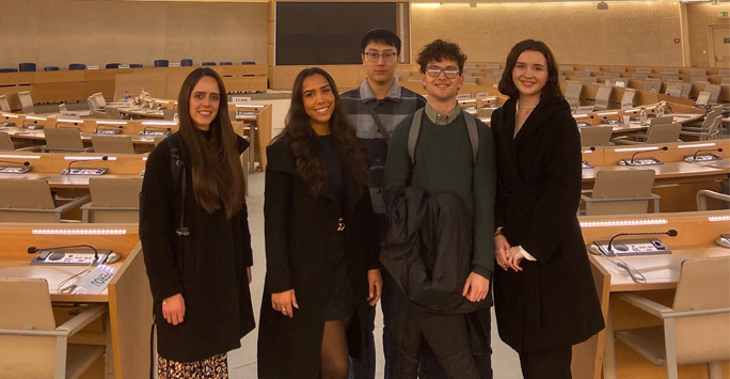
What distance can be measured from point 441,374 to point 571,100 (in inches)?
443

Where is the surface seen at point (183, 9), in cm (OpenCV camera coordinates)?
(-529, -525, 1788)

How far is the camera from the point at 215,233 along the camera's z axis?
2.14 metres

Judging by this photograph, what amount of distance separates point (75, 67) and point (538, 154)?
633 inches

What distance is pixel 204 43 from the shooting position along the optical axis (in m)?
18.2

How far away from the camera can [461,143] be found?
2.11 metres

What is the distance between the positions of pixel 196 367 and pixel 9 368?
726mm

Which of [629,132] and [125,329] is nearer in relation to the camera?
[125,329]

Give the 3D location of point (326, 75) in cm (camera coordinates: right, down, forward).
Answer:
(-14, -40, 218)

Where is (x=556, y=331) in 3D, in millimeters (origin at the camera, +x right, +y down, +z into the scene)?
(653, 484, 2096)

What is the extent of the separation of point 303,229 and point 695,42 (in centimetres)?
2211

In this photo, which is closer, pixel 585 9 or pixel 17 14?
pixel 17 14

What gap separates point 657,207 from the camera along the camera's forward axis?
4668mm

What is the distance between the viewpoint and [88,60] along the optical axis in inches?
667

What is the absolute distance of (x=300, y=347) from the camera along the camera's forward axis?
2164mm

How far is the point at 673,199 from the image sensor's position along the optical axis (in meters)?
5.49

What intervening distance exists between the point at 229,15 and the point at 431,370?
17574 mm

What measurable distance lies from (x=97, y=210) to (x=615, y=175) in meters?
3.76

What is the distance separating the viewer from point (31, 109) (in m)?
11.3

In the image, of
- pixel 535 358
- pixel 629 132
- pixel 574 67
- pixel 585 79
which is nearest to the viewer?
pixel 535 358

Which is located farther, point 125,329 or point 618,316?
point 618,316

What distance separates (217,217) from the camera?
2148 mm

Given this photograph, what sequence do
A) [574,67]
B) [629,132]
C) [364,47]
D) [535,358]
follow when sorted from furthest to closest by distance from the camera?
1. [574,67]
2. [629,132]
3. [364,47]
4. [535,358]
